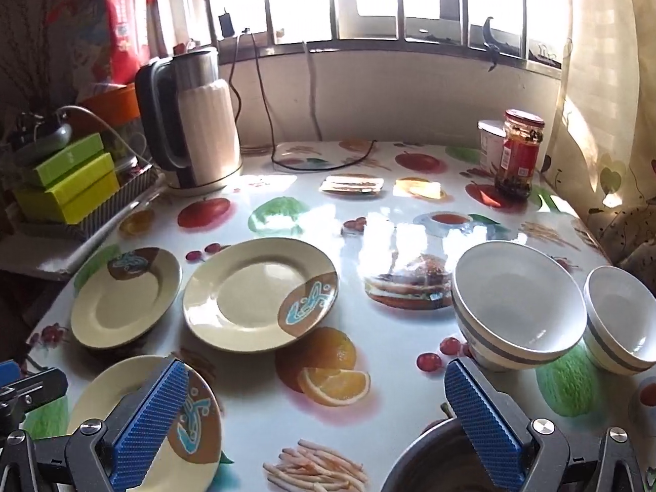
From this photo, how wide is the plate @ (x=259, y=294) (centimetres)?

14.4 centimetres

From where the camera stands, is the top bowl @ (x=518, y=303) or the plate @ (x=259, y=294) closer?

the top bowl

